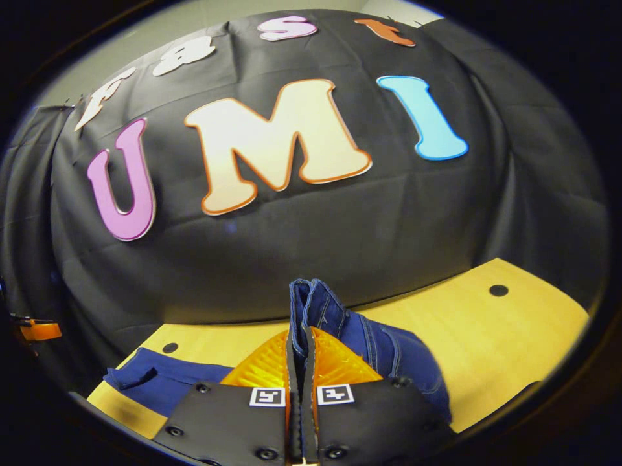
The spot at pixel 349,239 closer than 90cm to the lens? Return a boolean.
true
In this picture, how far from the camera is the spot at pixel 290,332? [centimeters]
approx. 12.2cm
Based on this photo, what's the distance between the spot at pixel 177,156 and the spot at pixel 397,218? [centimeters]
approx. 45.4cm
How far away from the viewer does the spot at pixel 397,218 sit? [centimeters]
approx. 39.7cm
